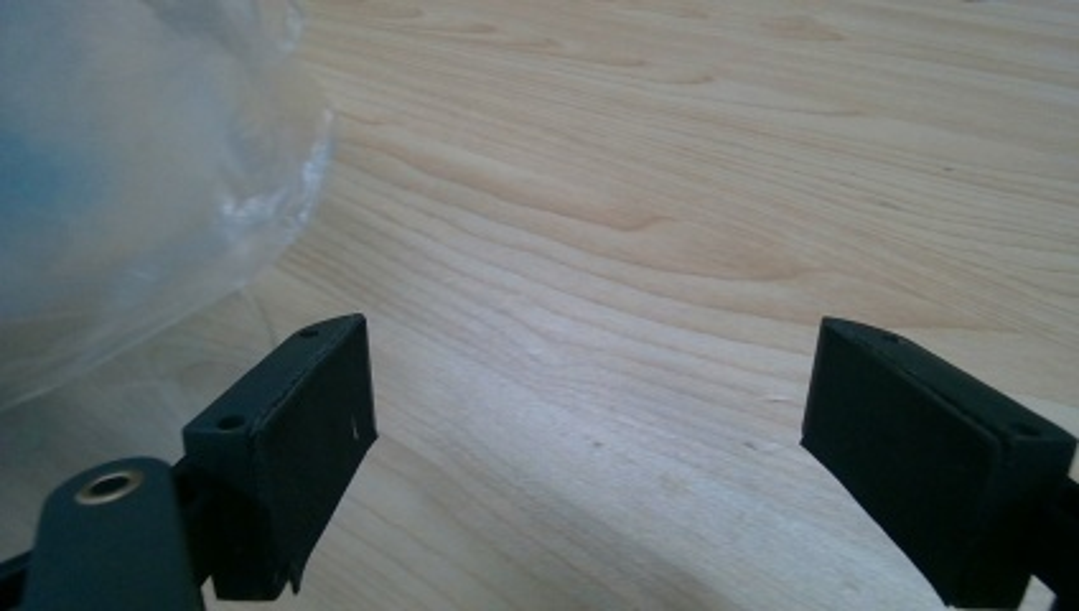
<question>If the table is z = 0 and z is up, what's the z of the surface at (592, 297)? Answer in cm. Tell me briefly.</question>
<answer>It's 0.0 centimetres up.</answer>
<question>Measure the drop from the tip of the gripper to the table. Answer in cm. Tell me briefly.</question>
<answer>The tips are 4.7 centimetres up.</answer>
